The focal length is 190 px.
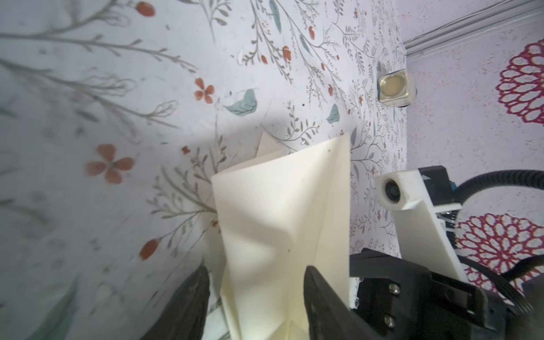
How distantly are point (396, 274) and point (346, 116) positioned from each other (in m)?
0.166

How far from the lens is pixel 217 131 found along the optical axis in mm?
107

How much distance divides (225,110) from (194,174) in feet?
0.130

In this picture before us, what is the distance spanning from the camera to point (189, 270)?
9.4 centimetres

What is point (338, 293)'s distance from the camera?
143mm

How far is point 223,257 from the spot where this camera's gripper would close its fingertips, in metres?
0.023

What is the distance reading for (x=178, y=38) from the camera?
93mm

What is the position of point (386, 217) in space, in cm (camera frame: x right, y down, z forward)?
(24.3, 8.6, 35.5)

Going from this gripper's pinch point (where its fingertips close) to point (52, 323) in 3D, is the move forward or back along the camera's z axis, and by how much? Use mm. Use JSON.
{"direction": "back", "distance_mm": 32}

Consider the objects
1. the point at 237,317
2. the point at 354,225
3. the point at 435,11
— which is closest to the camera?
the point at 237,317

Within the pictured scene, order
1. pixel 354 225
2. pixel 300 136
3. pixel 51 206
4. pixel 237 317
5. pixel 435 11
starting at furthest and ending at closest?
pixel 435 11 > pixel 354 225 > pixel 300 136 > pixel 237 317 > pixel 51 206

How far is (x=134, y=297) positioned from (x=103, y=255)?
21 mm

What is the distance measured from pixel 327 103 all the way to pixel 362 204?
15.1 centimetres

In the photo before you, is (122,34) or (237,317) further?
(237,317)

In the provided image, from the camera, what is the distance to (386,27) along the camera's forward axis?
399 mm

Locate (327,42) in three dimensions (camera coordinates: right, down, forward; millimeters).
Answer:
(77, -127, 205)

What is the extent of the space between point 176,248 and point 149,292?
19 mm

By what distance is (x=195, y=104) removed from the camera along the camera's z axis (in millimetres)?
98

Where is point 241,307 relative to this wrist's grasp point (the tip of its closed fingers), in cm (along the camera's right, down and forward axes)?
(-0.8, 2.5, 1.7)

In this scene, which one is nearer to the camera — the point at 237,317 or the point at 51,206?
the point at 51,206

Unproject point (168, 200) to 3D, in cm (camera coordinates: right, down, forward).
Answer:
(-4.0, 1.4, 8.8)

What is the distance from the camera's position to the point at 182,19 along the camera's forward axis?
95 mm

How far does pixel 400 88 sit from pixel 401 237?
247mm

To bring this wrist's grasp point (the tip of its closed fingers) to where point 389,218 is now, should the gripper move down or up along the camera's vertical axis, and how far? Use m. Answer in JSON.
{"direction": "down", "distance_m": 0.043}

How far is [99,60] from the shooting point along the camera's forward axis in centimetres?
7.2

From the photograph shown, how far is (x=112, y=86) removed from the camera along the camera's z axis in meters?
0.075
